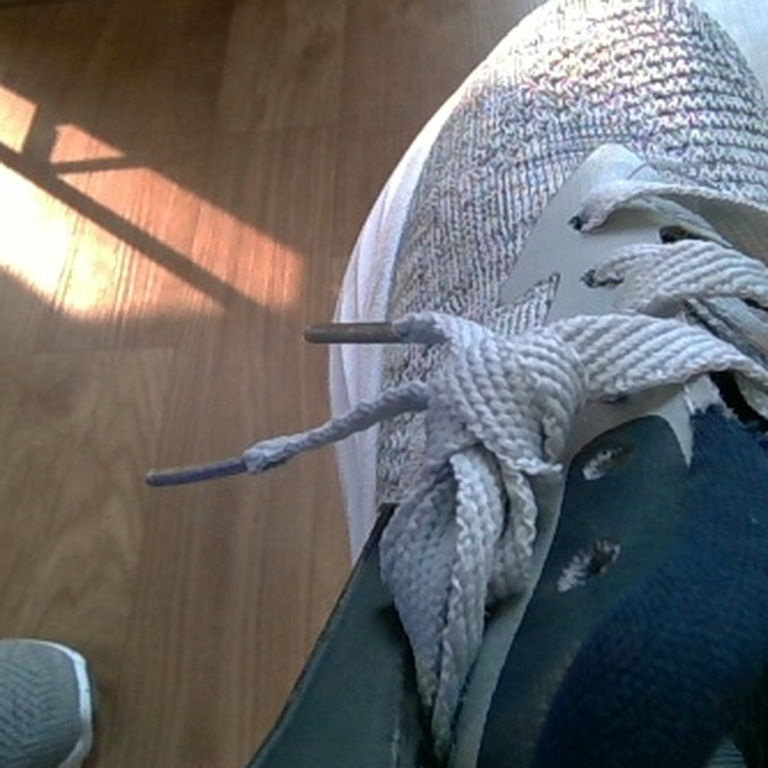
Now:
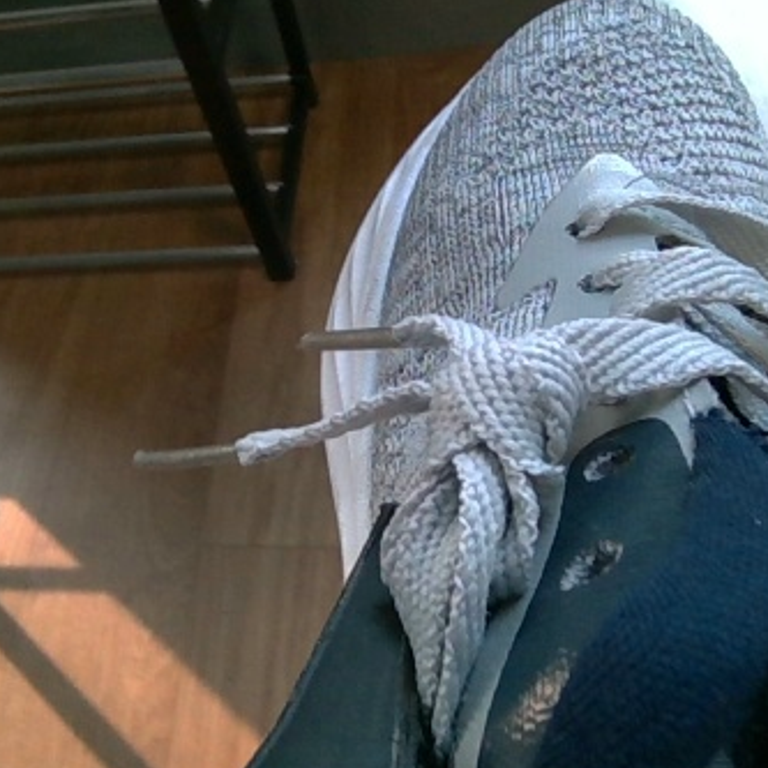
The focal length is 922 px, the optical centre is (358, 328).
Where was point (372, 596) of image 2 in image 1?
on the gripper
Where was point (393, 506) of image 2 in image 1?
on the gripper
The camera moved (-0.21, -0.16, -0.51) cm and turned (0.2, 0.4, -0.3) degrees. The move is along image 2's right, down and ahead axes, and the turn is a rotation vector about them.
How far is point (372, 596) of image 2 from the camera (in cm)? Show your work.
Match in image 1: it moves with the camera, so can't triangulate
Depth by eye ≈ 7.2 cm
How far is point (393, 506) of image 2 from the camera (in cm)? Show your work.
Match in image 1: it moves with the camera, so can't triangulate
Depth by eye ≈ 8.2 cm
